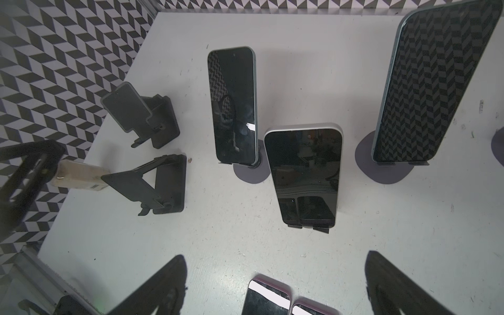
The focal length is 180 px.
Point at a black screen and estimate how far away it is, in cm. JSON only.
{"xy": [304, 174], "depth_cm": 17.6}
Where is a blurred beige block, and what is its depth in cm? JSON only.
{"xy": [77, 175], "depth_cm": 36.2}
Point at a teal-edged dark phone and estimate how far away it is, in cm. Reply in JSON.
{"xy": [231, 106], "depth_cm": 24.3}
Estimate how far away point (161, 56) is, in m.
0.490
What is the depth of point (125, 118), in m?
0.333
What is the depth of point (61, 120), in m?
0.436
